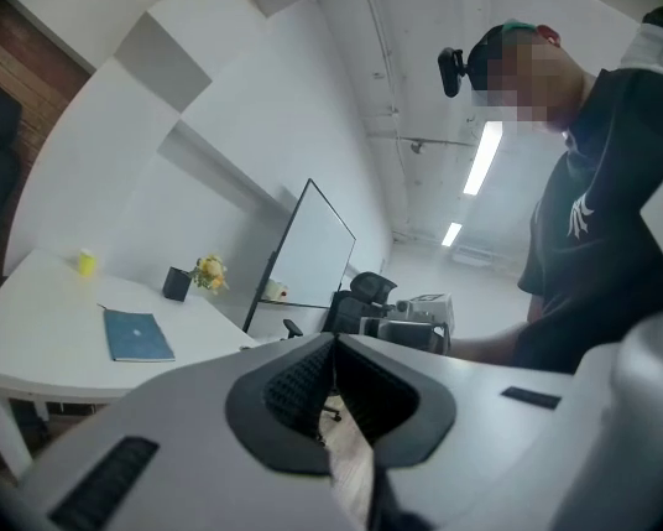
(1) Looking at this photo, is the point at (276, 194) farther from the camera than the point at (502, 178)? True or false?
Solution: false
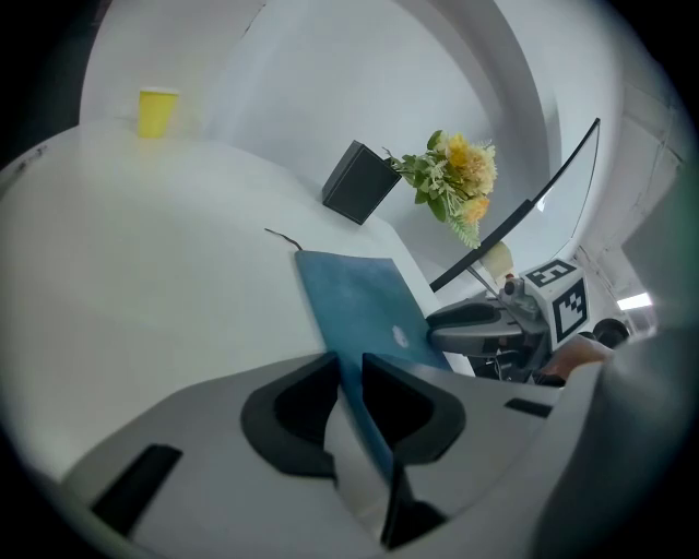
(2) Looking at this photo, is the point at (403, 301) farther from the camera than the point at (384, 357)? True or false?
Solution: true
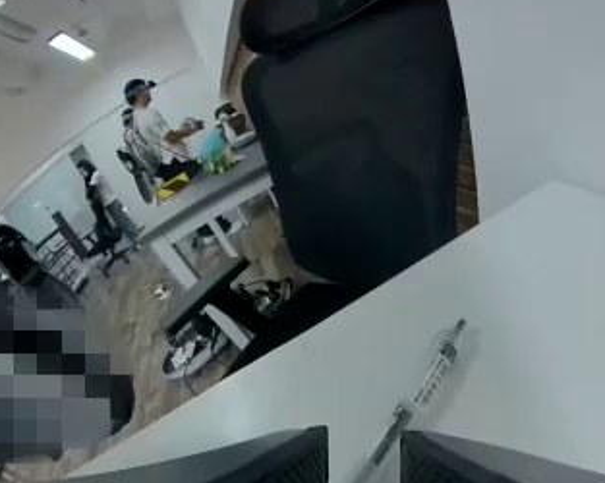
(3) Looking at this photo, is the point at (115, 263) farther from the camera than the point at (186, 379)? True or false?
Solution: true
